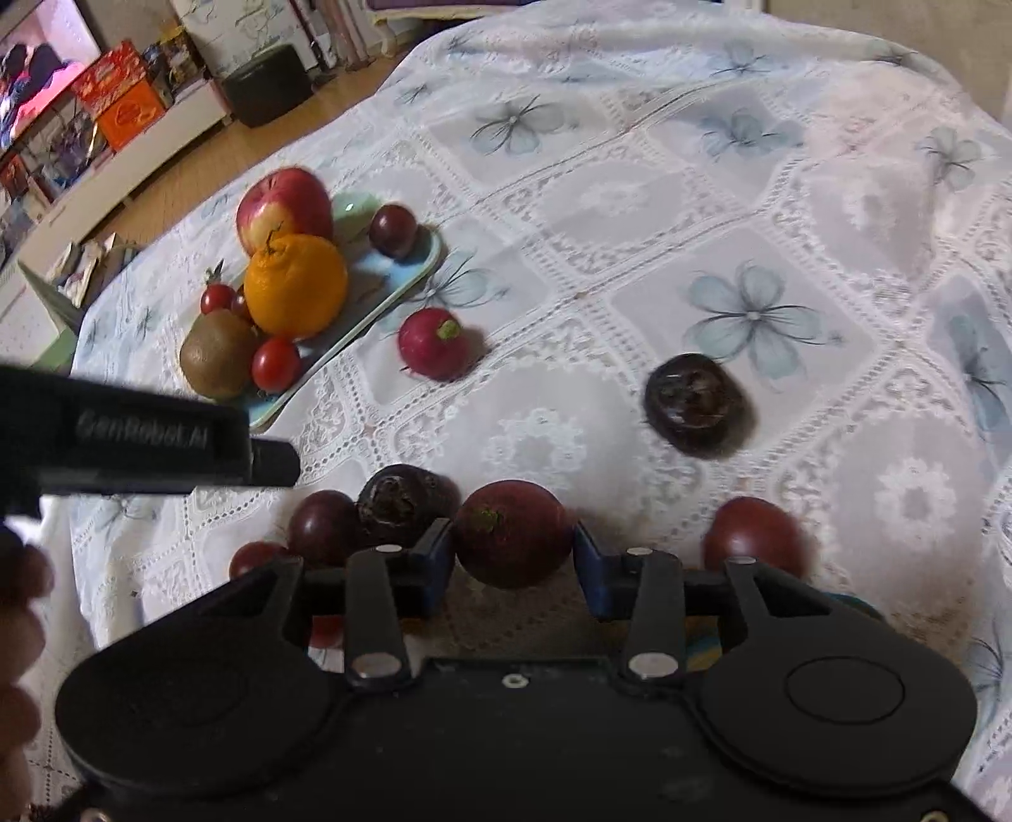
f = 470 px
Carrying the red radish seen at (434,346) to the kiwi seen at (219,346) means a horizontal move to the left in the frame.
Considering only the image's vertical axis, the way the apple seen at (290,201) lies from the kiwi seen at (219,346) is up.
Toward the apple seen at (290,201), the red radish seen at (434,346) must move in the image in this vertical direction: up.
